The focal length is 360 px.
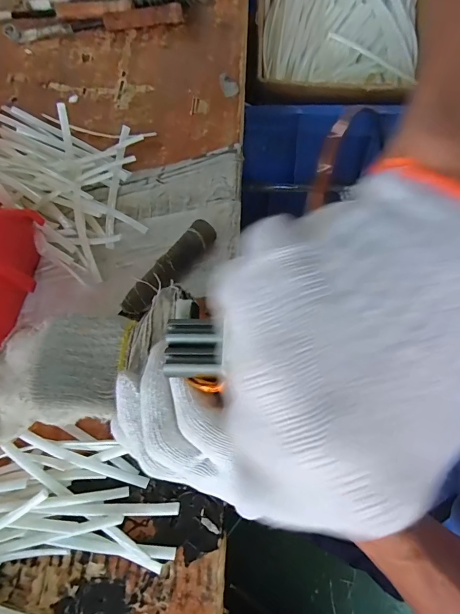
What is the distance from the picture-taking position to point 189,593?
0.290 m

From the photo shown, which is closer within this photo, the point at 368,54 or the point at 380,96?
the point at 380,96

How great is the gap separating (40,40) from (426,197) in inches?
29.67

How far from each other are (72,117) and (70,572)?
550mm

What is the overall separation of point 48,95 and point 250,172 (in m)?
0.376

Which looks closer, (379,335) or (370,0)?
(379,335)

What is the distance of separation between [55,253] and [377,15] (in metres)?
0.822

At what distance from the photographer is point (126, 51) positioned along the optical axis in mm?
602

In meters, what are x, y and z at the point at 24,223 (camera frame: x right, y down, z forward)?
(-0.217, -0.086, 0.411)

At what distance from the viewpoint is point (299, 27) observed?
0.785 meters

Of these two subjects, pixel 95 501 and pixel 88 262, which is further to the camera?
pixel 88 262

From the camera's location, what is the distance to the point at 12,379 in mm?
277

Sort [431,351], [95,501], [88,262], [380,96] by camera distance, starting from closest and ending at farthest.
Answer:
[431,351] → [95,501] → [88,262] → [380,96]

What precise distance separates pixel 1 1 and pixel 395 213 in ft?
2.972

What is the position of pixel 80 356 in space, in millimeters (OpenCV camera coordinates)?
(-106, 37, 267)

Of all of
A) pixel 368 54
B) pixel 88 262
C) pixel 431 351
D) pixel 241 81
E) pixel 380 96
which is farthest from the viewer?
pixel 368 54

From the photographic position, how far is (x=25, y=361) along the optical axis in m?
0.276

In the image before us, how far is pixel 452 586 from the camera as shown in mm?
211

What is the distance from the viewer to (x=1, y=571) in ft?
1.037

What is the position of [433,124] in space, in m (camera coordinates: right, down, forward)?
(0.064, -0.057, 0.111)

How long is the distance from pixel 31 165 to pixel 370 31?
73.0 centimetres

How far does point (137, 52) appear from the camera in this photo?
23.63 inches

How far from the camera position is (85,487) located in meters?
0.324
